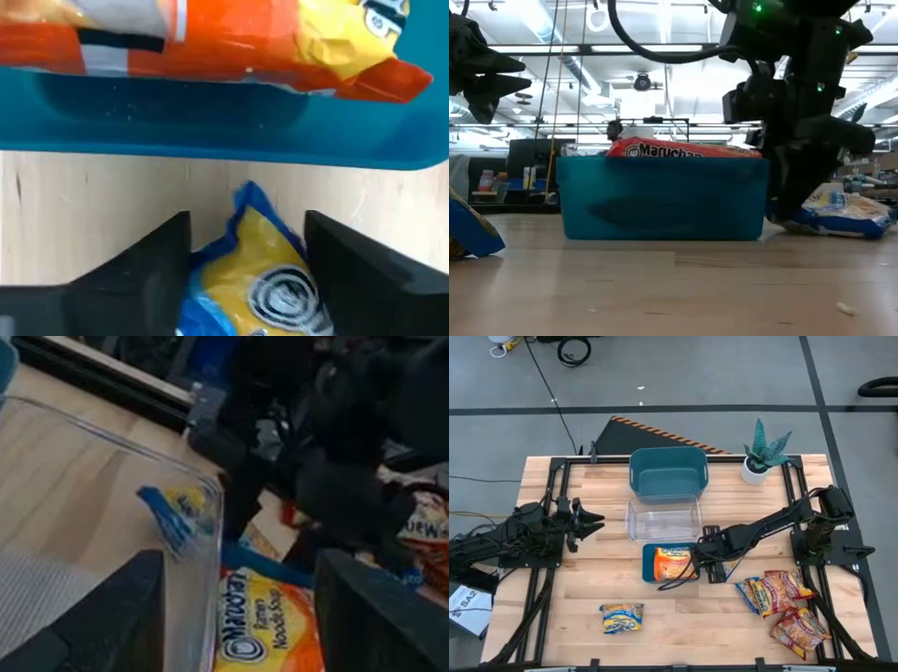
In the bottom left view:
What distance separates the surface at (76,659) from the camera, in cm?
It's 6.7 centimeters away.

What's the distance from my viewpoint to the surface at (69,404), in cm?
I'd estimate 70.5 centimeters.

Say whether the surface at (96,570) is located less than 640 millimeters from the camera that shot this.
Yes

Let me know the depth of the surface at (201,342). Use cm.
Around 305.8 centimeters.

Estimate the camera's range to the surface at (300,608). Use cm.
Roughly 37.9 centimeters from the viewpoint.

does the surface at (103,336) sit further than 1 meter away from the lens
Yes

